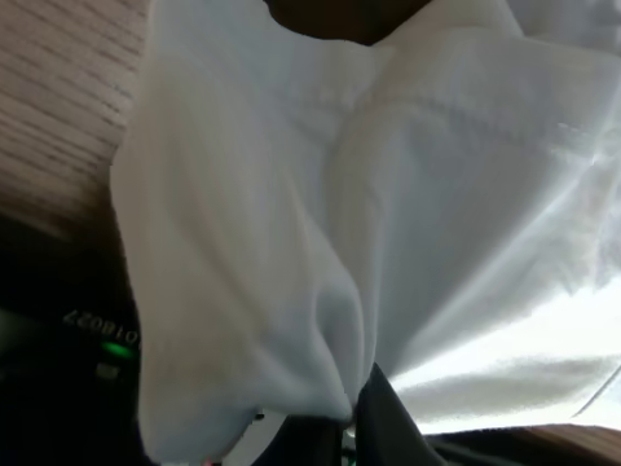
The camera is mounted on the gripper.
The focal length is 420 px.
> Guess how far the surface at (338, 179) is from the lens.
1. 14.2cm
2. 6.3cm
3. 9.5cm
1
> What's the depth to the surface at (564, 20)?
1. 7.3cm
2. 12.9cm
2
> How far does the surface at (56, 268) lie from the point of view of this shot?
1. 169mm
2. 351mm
1
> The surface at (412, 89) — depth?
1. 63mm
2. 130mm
2
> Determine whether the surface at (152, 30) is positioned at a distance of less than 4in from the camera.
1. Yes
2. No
2
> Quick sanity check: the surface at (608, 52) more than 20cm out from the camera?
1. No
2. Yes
1
